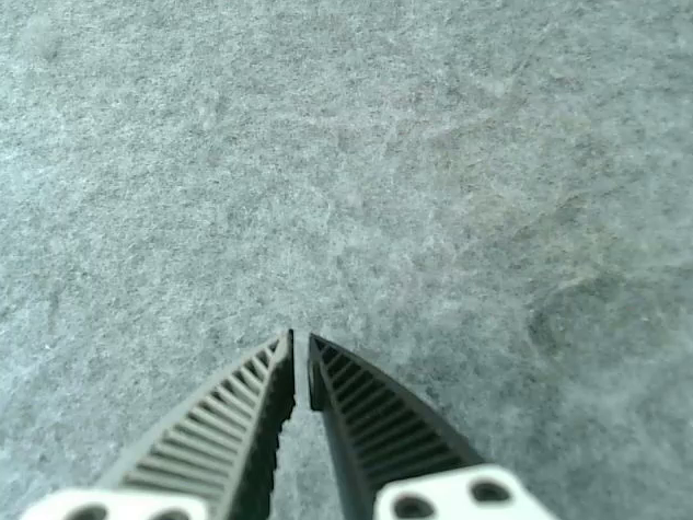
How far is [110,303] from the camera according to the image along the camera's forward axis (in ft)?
0.620

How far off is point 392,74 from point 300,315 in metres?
0.117

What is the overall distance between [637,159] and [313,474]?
0.536 feet

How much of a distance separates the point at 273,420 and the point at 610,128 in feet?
0.567

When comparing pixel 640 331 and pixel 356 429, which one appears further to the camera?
pixel 640 331

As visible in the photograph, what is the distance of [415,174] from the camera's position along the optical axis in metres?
0.197

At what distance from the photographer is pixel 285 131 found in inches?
8.44

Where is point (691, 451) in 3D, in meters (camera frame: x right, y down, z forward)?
(0.102, 0.056, 0.145)

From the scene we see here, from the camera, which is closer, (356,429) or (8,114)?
(356,429)

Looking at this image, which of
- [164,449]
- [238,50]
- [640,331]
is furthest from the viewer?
[238,50]

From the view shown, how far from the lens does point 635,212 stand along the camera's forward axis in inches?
7.05

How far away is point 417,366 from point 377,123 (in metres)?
0.105

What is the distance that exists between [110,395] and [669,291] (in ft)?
0.638

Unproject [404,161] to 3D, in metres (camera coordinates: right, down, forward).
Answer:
(0.023, -0.040, 0.200)

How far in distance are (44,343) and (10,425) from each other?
30mm

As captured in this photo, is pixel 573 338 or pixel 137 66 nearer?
pixel 573 338

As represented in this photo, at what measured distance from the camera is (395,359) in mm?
166

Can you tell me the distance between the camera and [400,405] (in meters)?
0.099

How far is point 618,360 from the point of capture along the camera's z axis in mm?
158

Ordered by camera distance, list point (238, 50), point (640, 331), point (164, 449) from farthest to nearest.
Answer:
point (238, 50) > point (640, 331) > point (164, 449)

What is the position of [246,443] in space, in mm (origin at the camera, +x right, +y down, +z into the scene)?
(-18, 33, 88)

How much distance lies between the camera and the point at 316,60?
9.07 inches

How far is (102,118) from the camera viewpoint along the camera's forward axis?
9.10 inches
